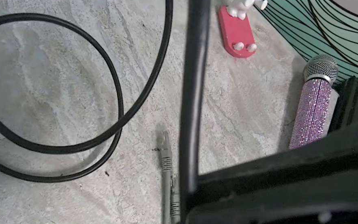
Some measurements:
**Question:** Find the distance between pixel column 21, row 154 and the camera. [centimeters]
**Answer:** Approximately 25.0 cm.

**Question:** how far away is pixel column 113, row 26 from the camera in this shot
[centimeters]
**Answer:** Close to 34.2 cm.

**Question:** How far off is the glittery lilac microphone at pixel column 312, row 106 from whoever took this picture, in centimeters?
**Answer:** Looks like 38.8 cm.

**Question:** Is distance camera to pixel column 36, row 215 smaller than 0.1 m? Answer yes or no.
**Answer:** no

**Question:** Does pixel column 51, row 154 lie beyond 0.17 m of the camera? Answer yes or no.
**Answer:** yes

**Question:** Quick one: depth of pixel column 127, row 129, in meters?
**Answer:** It's 0.299 m away.

